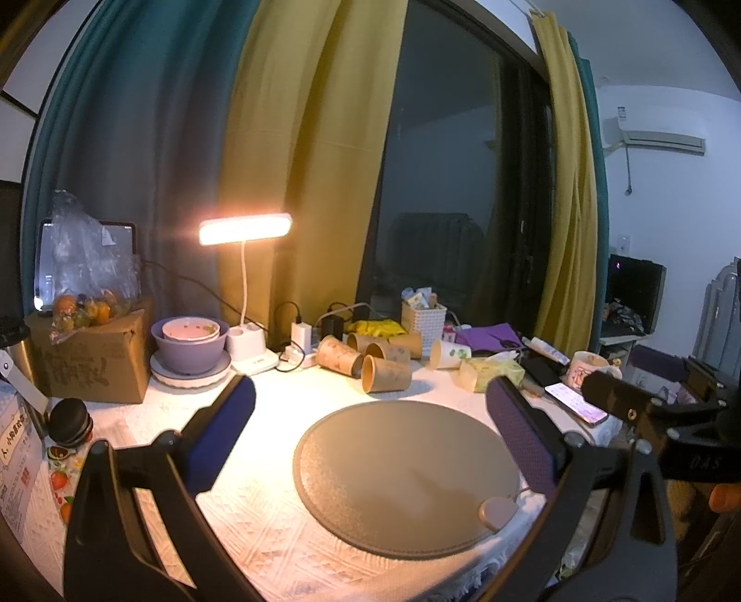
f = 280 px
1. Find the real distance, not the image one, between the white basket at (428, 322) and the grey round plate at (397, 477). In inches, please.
18.5 in
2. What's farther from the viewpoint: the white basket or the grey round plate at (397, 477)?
The white basket
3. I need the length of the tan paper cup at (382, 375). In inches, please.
3.7 in
